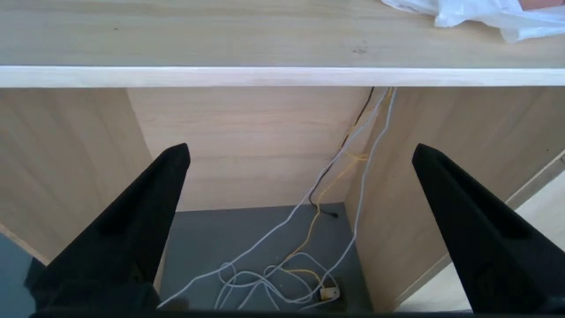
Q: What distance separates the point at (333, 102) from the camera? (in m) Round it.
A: 0.85 m
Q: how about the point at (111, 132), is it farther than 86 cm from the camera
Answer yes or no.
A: no
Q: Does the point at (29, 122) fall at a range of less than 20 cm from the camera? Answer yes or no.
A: no
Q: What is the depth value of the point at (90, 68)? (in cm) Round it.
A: 23 cm
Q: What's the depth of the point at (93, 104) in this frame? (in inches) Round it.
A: 23 in
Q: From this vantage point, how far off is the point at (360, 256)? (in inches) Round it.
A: 43 in
